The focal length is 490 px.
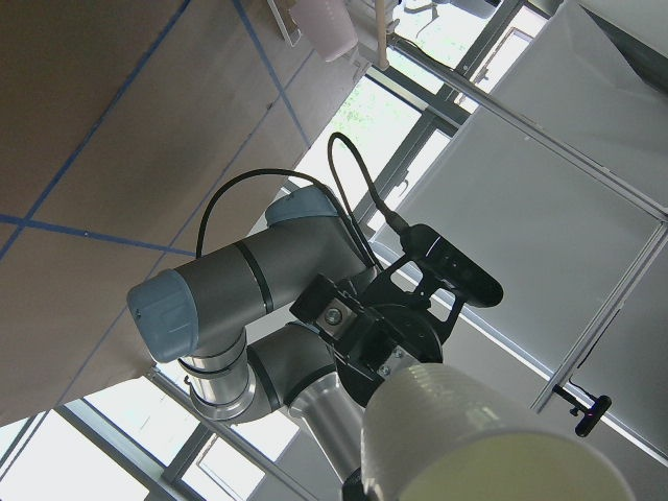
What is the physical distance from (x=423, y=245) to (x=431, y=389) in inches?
8.67

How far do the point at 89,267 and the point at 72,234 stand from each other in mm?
106

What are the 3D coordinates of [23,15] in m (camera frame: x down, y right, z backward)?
(-0.211, -0.276, -0.427)

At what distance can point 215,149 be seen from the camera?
89.9cm

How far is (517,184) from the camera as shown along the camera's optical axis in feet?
8.428

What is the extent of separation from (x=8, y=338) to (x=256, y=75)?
573 mm

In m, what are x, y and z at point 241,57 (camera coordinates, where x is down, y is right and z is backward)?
(-0.314, -0.149, -0.780)

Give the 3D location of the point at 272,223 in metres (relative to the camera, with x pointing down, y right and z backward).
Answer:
(-0.029, -0.061, -0.484)

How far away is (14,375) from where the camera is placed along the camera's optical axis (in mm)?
779

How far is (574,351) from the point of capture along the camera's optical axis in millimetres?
1274

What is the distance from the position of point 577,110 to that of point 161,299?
2858 millimetres

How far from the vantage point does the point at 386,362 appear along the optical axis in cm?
33.5

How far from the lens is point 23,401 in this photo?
2.812 ft

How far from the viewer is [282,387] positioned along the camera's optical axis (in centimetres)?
66.2

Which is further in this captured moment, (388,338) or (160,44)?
(160,44)

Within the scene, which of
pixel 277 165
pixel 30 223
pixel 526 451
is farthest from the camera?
pixel 277 165

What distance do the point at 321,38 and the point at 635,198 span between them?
1030mm

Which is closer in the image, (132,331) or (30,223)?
(30,223)

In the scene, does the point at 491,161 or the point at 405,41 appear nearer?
the point at 405,41

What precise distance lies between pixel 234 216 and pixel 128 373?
19.37 inches

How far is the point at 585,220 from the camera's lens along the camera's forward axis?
2516 millimetres

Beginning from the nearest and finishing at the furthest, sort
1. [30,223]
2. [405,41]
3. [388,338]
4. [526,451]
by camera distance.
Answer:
[526,451] < [388,338] < [30,223] < [405,41]

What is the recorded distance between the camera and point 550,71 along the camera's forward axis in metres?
2.712
